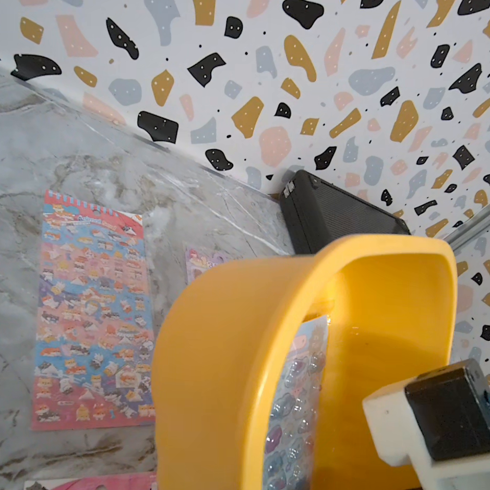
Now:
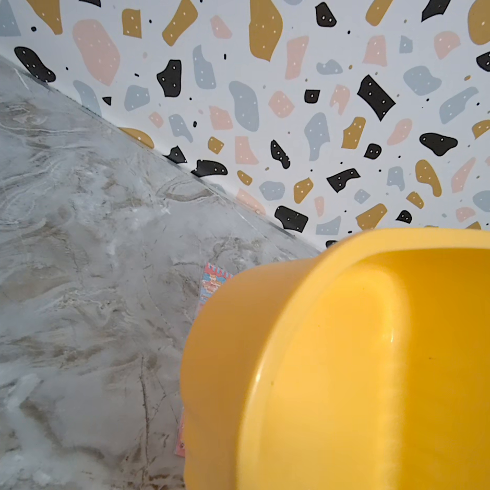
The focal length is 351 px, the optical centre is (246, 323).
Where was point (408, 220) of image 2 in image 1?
[288, 114]
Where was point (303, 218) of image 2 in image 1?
[173, 125]
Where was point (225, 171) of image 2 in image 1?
[58, 69]
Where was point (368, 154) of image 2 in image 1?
[228, 32]
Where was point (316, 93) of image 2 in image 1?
out of view
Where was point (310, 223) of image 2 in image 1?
[182, 130]
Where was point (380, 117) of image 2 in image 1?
out of view
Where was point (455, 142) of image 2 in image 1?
[321, 9]
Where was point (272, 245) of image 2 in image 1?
[137, 160]
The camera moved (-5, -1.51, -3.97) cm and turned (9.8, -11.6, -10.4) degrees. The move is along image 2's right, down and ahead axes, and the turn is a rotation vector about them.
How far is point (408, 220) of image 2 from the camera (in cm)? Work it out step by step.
In image 1: (288, 114)
Lens distortion: small, but non-square pixels can throw off triangulation
Depth ≈ 55.3 cm
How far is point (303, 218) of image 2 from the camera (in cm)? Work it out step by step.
In image 1: (173, 125)
Lens distortion: small, but non-square pixels can throw off triangulation
Depth ≈ 56.7 cm
